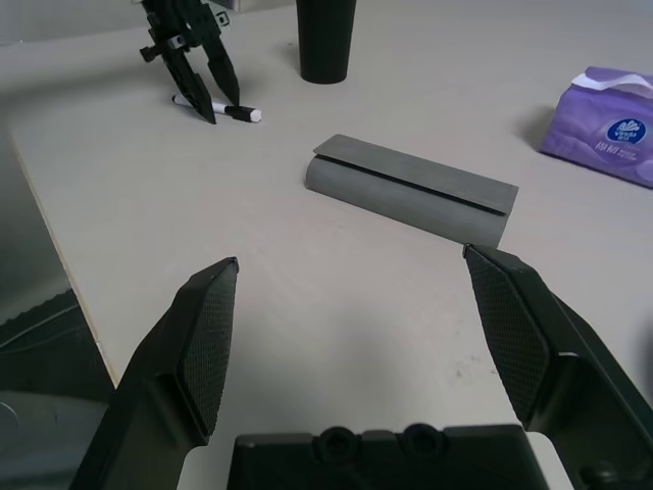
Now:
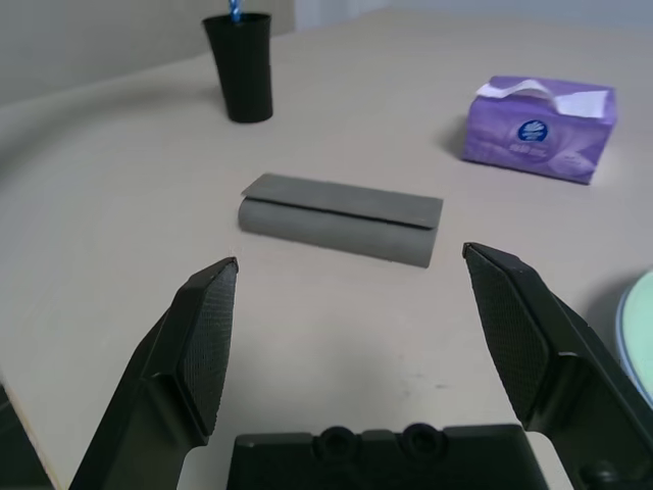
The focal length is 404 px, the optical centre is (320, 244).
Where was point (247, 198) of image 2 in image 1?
[318, 156]
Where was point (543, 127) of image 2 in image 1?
[639, 128]
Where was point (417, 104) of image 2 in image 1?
[497, 88]
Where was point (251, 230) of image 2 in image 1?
[318, 189]
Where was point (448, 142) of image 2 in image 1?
[526, 132]
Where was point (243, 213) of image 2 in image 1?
[311, 171]
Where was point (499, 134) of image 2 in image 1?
[587, 129]
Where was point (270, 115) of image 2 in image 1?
[344, 78]
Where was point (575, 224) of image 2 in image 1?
out of view
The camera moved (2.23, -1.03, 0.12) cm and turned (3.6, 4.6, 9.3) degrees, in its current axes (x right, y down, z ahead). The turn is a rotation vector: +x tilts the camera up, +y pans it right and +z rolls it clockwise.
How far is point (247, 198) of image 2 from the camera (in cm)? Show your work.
Match in image 1: (318, 156)
Lens distortion: small
Without the rotation = (318, 156) rotated by (-3.6, -4.6, -9.3) degrees = (274, 186)
Parallax in x = 274 - 247 = 27 px
Pixels from centre = 274 - 320 = -46 px
Depth = (focal length * move right - pixels from centre * move ahead) / parallax = (404 * 2.23 - (-46) * 0.12) / 27 = (900.92 - (-5.52)) / 27 = 906.44 / 27 = 33.6 cm
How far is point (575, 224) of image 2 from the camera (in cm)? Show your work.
Match in image 1: out of view, so can't triangulate
Depth by eye: about 33.3 cm
